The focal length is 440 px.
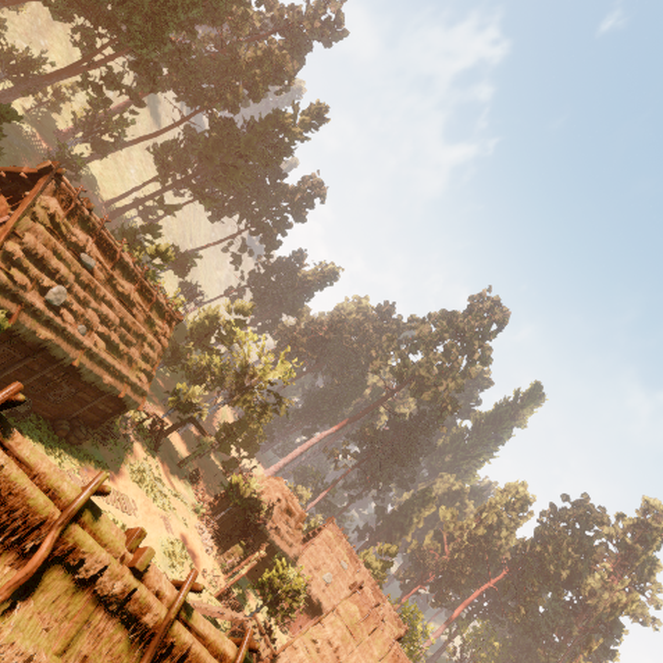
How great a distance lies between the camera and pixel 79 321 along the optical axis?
886 inches

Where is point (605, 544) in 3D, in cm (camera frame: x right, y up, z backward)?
(4890, -3768, -7632)

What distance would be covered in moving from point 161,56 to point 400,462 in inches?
2575

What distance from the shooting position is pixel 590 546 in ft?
251

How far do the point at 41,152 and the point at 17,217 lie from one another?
1523 inches

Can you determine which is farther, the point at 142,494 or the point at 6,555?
the point at 142,494

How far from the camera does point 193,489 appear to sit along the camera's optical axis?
137 ft

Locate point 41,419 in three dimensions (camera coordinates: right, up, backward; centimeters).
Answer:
(-1442, -432, -2406)

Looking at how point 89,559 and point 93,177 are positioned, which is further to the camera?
point 93,177

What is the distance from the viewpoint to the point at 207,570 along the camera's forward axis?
1251 inches

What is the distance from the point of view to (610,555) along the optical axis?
75517 millimetres

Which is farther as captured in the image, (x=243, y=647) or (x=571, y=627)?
(x=571, y=627)

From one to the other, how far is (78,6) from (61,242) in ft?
97.9

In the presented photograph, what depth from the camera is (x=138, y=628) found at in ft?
22.6

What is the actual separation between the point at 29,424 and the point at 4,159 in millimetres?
31192

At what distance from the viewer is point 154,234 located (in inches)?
1860

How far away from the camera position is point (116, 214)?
194 feet

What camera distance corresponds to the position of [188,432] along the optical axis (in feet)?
173

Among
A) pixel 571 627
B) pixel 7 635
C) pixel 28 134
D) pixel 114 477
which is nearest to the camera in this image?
pixel 7 635

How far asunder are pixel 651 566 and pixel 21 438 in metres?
98.7

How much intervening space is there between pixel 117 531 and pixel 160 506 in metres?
26.6

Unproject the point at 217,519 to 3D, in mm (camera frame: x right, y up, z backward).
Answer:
(-8946, -15020, -37564)

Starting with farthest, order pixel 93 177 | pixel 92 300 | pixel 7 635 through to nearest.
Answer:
1. pixel 93 177
2. pixel 92 300
3. pixel 7 635
